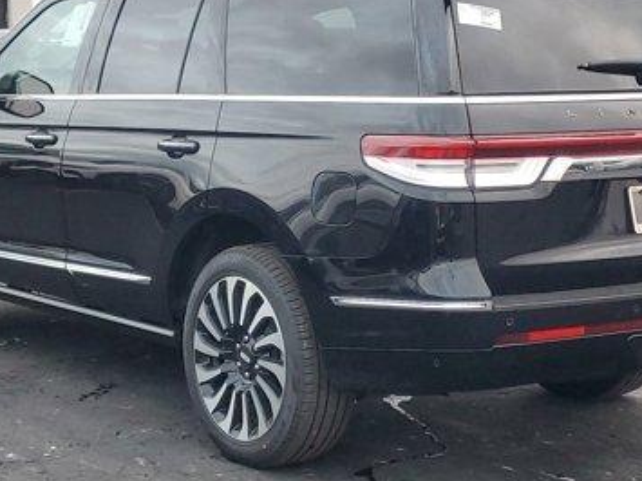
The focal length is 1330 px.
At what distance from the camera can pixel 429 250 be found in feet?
13.5

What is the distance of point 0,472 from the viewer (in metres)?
4.74

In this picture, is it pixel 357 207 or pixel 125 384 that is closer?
pixel 357 207

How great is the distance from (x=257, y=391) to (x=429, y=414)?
40.4 inches

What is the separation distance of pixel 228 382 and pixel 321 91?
1122 mm

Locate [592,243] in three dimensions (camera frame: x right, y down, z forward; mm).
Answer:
(863, 8, 4220)

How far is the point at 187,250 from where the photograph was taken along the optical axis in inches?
199

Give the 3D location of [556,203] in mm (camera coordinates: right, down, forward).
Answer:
(737, -116, 4151)

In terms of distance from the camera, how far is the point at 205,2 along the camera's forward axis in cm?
517

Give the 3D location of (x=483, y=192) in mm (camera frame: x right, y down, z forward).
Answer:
(500, -147, 4069)

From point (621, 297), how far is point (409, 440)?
1.25m

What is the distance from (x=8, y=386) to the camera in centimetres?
593

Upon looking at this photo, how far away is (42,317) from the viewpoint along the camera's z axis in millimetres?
7420

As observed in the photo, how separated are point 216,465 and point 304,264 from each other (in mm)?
895

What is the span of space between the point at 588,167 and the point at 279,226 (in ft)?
3.45

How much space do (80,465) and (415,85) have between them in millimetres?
1850

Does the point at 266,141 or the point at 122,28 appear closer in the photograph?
the point at 266,141

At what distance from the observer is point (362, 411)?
18.2ft

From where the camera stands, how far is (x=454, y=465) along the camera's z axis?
15.9 ft

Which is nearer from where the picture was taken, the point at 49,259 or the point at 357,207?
the point at 357,207

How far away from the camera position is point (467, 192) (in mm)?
4061
